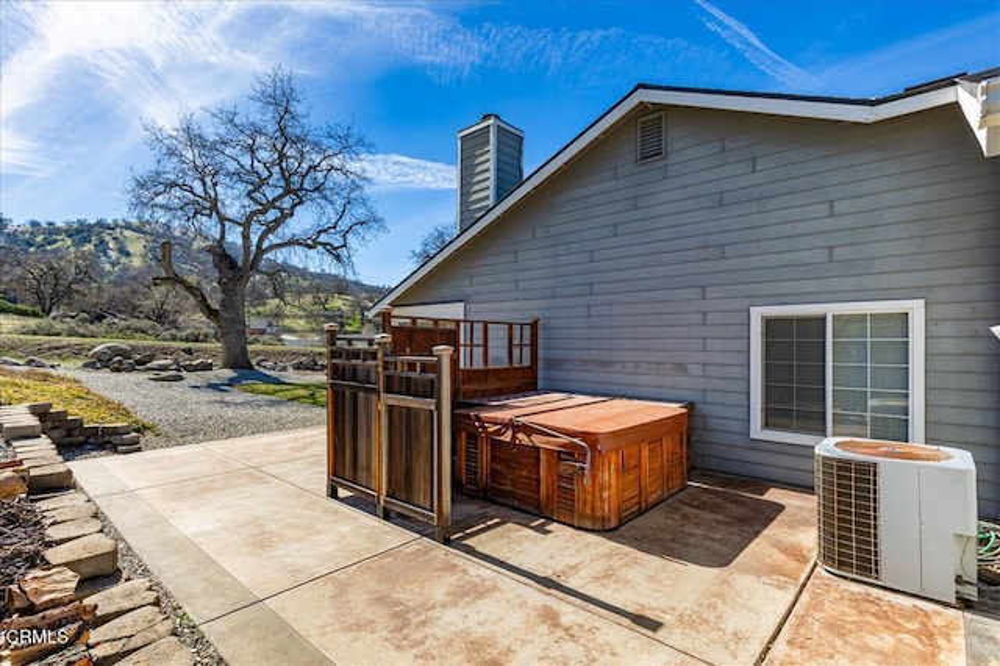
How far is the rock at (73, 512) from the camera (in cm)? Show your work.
Edges: (43, 518), (96, 508)
True size ≈ 38.8 cm
Size in pixels = √((96 − 43)² + (518 − 508)²) = 54 px
Focal length ≈ 460 px
Distance = focal length × true size / size in pixels = 460 × 38.8 / 54 = 330.5 cm
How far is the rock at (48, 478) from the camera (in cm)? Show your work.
Edges: (27, 481), (72, 475)
True size ≈ 38.3 cm
Size in pixels = √((72 − 27)² + (481 − 475)²) = 45 px
Distance = focal length × true size / size in pixels = 460 × 38.3 / 45 = 391.5 cm
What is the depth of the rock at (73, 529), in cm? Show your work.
Edges: (45, 539), (101, 522)
True size ≈ 39.0 cm
Size in pixels = √((101 − 45)² + (539 − 522)²) = 59 px
Distance = focal length × true size / size in pixels = 460 × 39.0 / 59 = 304.1 cm
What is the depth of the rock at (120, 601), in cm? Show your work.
Edges: (94, 615), (157, 592)
True size ≈ 35.0 cm
Size in pixels = √((157 − 94)² + (615 − 592)²) = 67 px
Distance = focal length × true size / size in pixels = 460 × 35.0 / 67 = 240.3 cm
